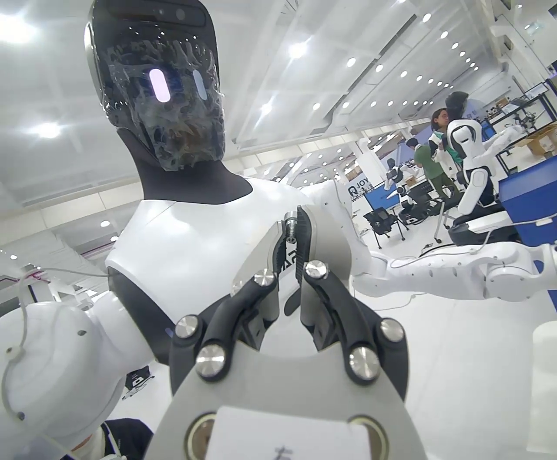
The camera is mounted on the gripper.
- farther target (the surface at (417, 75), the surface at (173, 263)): The surface at (417, 75).
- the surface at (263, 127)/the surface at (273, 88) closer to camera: The surface at (273, 88).
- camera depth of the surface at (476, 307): 182 cm.
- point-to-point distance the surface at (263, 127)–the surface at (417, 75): 475 cm.
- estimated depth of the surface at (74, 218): 316 cm.
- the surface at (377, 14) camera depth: 347 cm.
